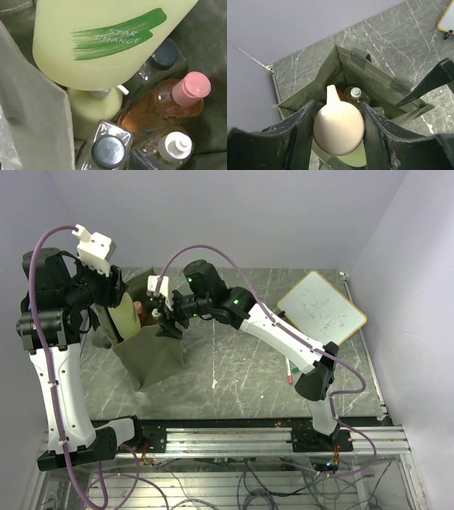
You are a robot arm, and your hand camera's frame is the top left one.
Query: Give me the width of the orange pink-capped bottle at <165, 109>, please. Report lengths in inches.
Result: Around 1.9in across.
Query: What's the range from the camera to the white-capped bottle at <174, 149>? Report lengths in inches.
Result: 12.0in from the camera.
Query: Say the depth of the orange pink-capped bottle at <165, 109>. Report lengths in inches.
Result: The orange pink-capped bottle at <165, 109> sits about 13.5in away.
